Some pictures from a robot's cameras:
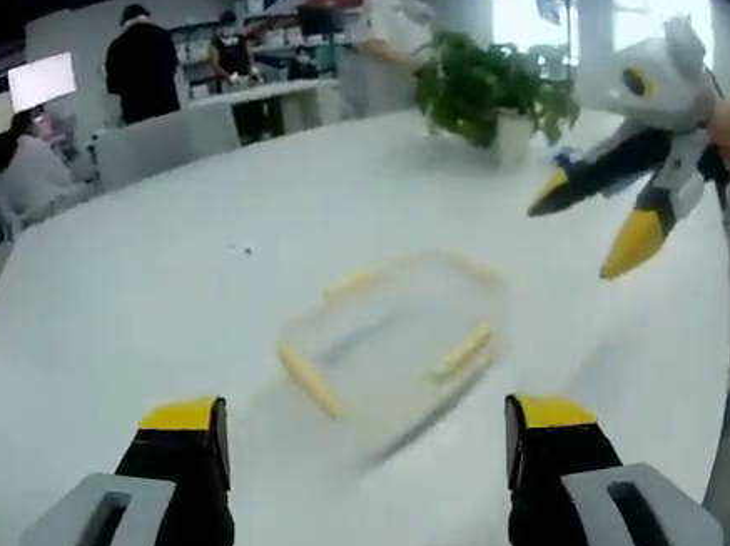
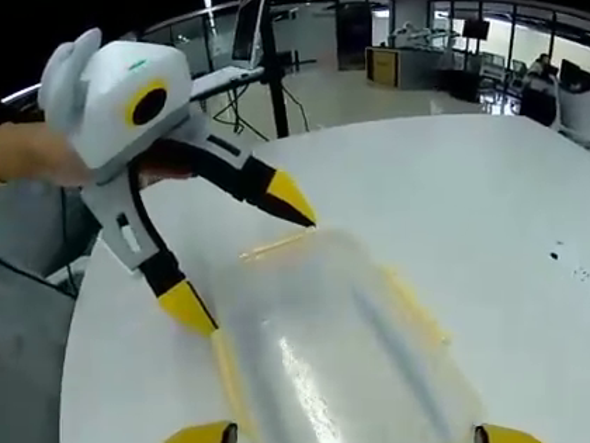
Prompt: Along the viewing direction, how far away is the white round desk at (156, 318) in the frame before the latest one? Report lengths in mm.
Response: around 363 mm

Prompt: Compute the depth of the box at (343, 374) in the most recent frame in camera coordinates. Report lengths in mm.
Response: around 191 mm

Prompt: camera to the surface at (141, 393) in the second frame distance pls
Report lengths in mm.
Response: around 203 mm

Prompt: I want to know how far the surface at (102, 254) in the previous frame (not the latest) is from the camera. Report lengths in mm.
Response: around 494 mm

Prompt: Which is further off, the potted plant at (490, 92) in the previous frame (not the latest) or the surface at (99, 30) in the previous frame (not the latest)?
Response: the surface at (99, 30) in the previous frame (not the latest)

